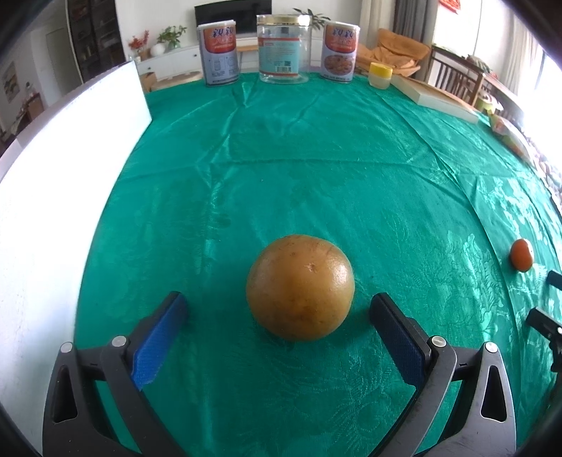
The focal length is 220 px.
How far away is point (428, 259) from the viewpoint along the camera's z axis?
4.98 inches

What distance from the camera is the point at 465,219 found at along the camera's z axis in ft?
0.487

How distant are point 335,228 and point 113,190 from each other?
0.201 meters

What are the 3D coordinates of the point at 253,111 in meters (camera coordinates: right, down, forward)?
(-0.033, -0.142, 0.237)

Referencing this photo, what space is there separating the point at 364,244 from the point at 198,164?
149 millimetres

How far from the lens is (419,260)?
126 mm

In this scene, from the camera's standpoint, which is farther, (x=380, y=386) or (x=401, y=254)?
(x=401, y=254)

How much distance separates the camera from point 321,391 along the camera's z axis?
84 mm

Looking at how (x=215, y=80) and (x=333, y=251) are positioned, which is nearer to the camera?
(x=333, y=251)

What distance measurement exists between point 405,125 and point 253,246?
0.869 ft

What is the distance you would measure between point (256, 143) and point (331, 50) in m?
0.269

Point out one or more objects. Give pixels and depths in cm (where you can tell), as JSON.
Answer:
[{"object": "large brown-yellow round fruit", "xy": [299, 287], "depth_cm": 7.5}, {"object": "glass jar", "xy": [284, 50]}, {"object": "white board", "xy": [68, 146]}, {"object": "green tablecloth", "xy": [299, 168], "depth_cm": 17.4}]

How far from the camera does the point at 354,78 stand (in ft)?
1.171

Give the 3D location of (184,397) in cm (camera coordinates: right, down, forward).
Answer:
(-4.9, 8.6, 7.9)

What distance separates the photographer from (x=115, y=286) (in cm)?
11.2

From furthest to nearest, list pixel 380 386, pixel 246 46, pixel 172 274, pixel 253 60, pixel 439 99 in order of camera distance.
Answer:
pixel 253 60, pixel 246 46, pixel 439 99, pixel 172 274, pixel 380 386

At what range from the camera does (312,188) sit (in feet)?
0.526

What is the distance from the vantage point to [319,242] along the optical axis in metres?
0.086
